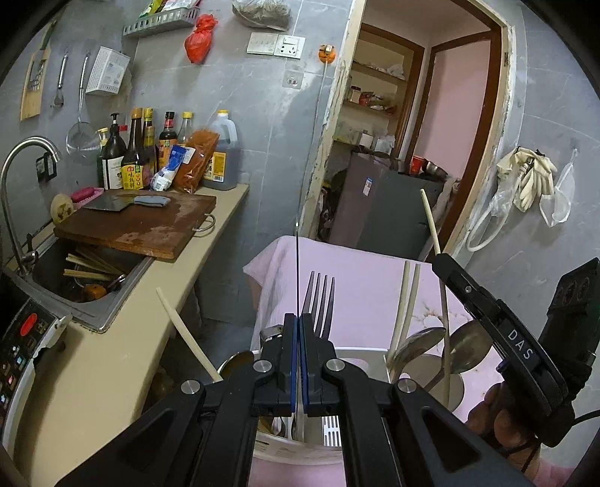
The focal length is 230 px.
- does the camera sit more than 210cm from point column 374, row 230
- No.
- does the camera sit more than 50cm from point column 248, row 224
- Yes.
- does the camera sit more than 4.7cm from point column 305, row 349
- Yes.
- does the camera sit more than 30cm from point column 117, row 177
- Yes.
